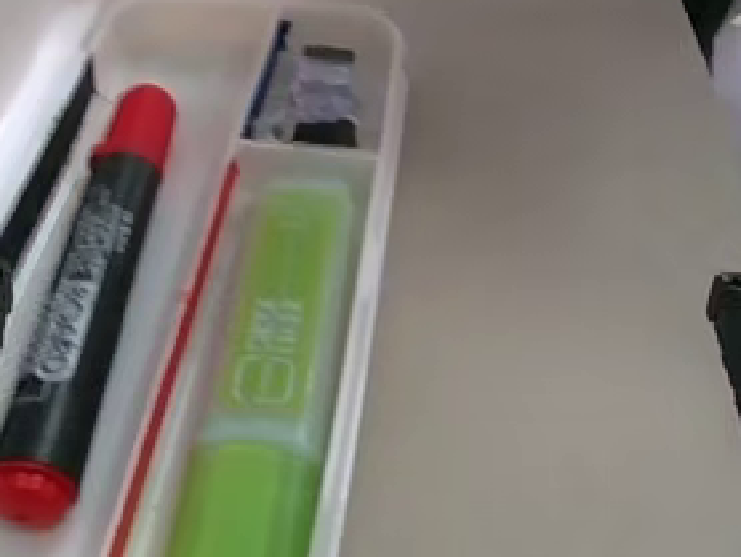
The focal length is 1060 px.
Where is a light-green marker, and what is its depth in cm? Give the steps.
Position in the image: (254, 467)
Edges: (212, 403), (327, 424)
Size in the image = √((327 − 212)² + (424 − 403)²) = 117 px
True size ≈ 2.4 cm
Distance from the camera = focal length × true size ÷ size in the image = 1060 × 2.4 ÷ 117 = 21.7 cm
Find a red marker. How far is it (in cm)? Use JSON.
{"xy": [41, 451], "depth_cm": 20.0}
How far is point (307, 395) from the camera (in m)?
0.21
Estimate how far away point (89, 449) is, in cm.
21.1
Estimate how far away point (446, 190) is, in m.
0.27
